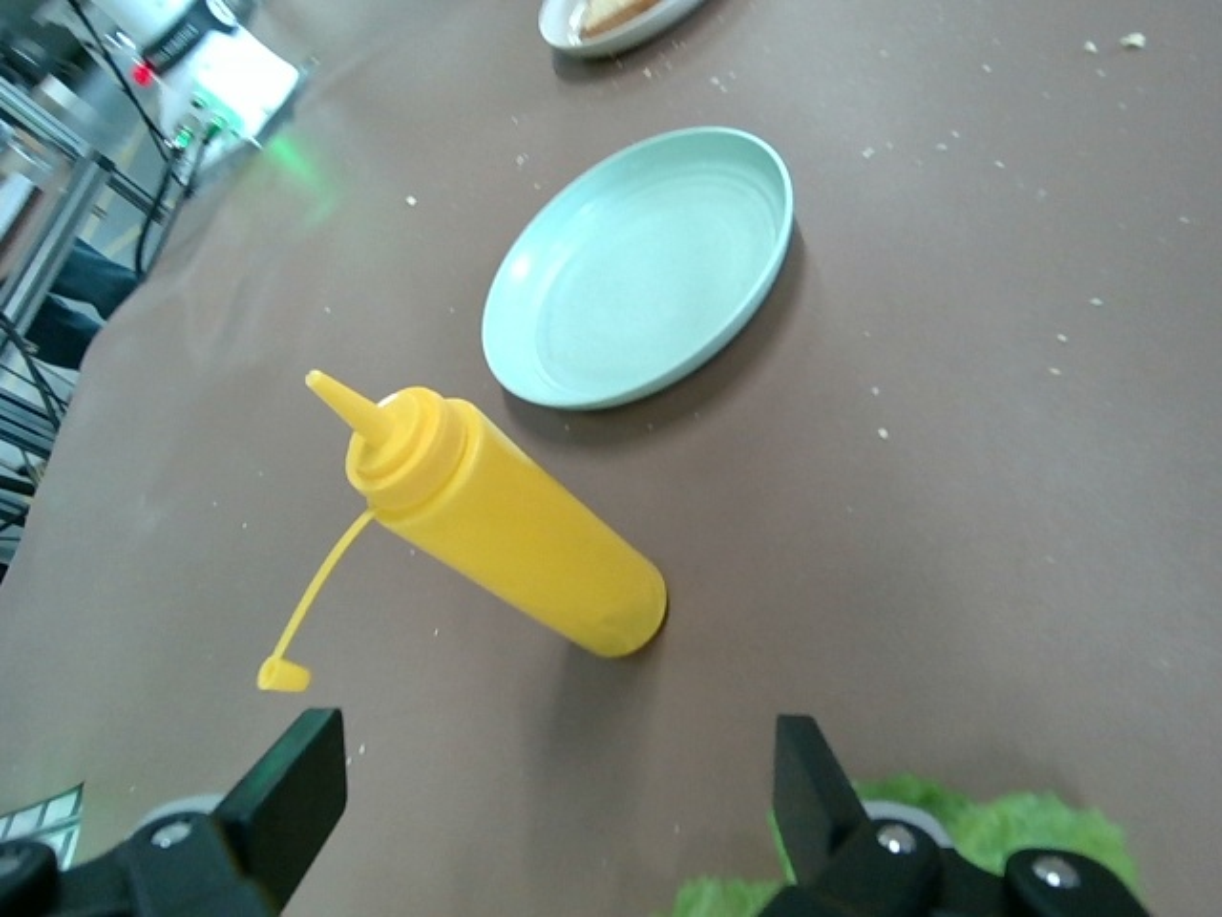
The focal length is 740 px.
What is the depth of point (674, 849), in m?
0.271
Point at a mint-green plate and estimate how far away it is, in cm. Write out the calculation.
Location: (652, 258)
Endpoints: (500, 382), (780, 158)
Apparent span = sqrt((780 - 500)^2 + (382 - 158)^2) = 359 px
True span: about 19.5 cm
Depth = focal length * true span / apparent span = 740 * 19.5 / 359 = 40.2 cm
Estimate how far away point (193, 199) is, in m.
1.031
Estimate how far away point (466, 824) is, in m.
0.321
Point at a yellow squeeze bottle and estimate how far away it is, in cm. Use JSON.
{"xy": [443, 478], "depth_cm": 22.0}
